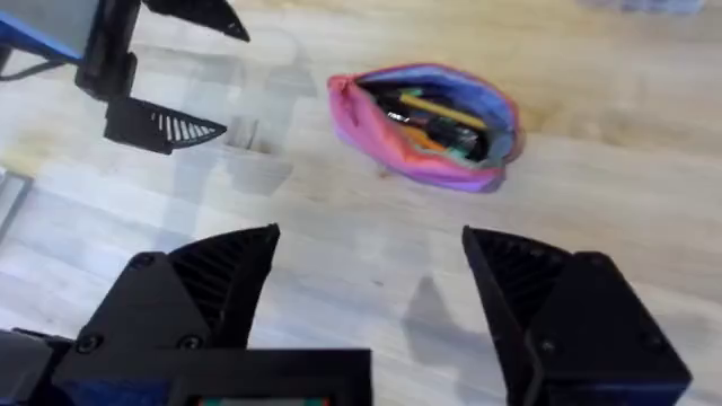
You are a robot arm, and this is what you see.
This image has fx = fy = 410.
Please tell me the depth of pixel (386, 276) as seen from the camera.
A. 798 mm
B. 469 mm
B.
depth of the bag located at (384, 142)
A. 854 mm
B. 436 mm
C. 1671 mm
D. 223 mm
B.
How far is pixel (23, 97) from me, looking through this camera?
A. 358 mm
B. 726 mm
B.
Which is the closer of the two, pixel (507, 138) or pixel (155, 199)?
A. pixel (155, 199)
B. pixel (507, 138)
B.
How far are the bag located at (384, 142) and pixel (155, 199) from each other?
A. 361 mm
B. 246 mm
A.
Find the difference in distance from the camera, pixel (8, 241) versus pixel (568, 232).
A. 1248 mm
B. 394 mm
C. 701 mm
D. 221 mm
D.
